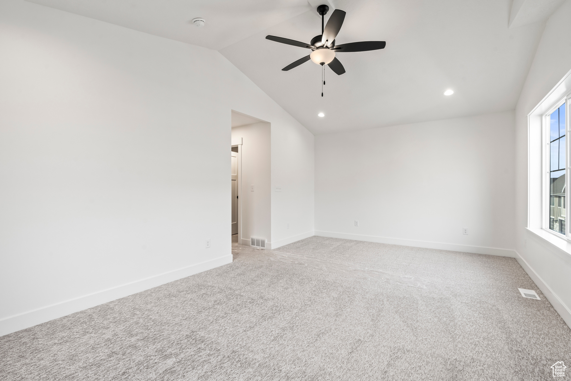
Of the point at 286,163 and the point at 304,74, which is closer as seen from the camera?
the point at 304,74

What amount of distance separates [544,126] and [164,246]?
4.80 m

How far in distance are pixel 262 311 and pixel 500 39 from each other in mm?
3725

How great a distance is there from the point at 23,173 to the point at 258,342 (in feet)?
7.68

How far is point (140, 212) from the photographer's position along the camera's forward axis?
292 cm

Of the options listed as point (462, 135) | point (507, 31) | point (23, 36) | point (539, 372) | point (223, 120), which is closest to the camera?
point (539, 372)

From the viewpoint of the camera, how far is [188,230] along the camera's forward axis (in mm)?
3400

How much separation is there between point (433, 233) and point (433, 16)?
354 cm

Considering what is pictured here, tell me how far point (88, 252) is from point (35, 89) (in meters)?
1.50

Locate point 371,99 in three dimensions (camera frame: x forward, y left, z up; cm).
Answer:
(432, -141, 150)

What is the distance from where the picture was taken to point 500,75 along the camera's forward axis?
132 inches

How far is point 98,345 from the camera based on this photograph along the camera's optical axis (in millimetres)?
1915

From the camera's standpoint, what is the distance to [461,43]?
2945 mm

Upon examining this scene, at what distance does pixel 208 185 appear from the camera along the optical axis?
3.64 metres

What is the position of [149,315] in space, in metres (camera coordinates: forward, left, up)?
(2.37, 1.22, -1.12)

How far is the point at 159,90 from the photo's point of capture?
10.2 ft

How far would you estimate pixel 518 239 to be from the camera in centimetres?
397

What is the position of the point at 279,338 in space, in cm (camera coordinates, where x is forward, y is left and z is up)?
(199, 4, -111)

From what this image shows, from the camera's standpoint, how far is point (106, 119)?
265cm

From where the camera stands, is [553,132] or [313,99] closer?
[553,132]

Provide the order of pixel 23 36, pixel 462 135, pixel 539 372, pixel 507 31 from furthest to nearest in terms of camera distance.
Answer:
pixel 462 135
pixel 507 31
pixel 23 36
pixel 539 372

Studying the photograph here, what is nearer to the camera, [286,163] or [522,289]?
[522,289]

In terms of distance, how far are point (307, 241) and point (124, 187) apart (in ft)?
11.8
